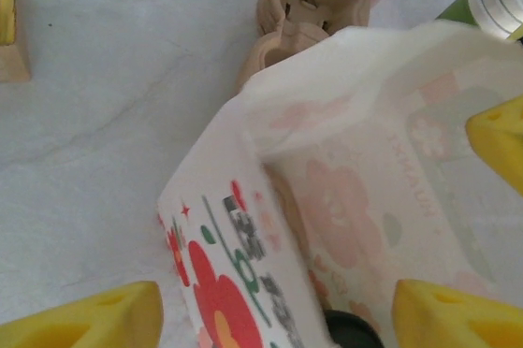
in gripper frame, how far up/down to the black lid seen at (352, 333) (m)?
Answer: 0.136 metres down
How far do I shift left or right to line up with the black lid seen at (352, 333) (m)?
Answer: 0.051 metres to the right
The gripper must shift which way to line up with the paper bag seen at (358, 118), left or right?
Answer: Right
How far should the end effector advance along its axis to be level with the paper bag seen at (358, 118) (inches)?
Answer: About 5.2 inches
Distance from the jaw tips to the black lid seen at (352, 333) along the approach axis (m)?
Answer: About 0.099 metres
